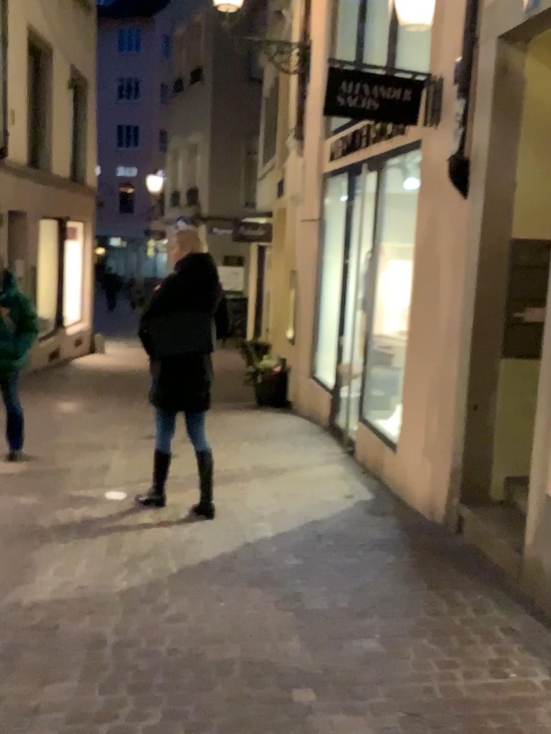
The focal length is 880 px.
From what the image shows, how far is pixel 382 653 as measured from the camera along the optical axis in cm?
336

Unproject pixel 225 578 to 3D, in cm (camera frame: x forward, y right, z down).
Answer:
(421, -24, 102)

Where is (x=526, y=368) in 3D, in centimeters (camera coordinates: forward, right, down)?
(488, 140, 1)

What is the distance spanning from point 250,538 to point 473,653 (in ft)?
5.90

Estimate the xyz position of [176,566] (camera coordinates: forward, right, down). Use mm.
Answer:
(4368, -493, 993)

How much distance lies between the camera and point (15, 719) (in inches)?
108

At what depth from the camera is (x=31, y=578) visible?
160 inches

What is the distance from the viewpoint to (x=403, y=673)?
3.17 meters

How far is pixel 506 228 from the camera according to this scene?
4.89 m

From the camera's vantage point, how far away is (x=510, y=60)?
15.4ft

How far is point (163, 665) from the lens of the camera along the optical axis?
10.5 feet

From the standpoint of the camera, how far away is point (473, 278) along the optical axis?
16.1 feet

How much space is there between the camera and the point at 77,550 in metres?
4.53
